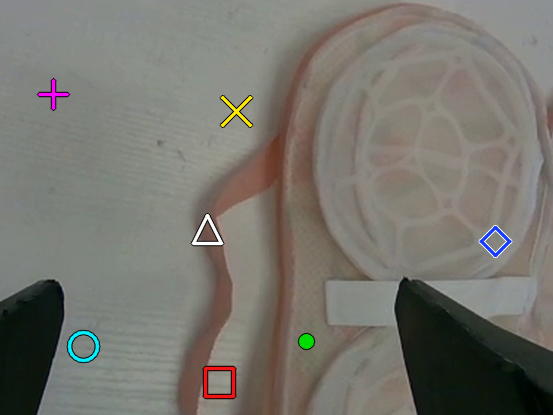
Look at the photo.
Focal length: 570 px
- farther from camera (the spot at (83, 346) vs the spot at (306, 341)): spot at (306, 341)
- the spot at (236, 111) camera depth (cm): 29.5
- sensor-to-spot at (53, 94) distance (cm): 26.1
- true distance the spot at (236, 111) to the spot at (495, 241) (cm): 18.6
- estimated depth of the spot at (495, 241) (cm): 35.9
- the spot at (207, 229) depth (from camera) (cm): 29.0
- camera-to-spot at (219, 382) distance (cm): 29.5
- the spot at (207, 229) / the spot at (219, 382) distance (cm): 7.9
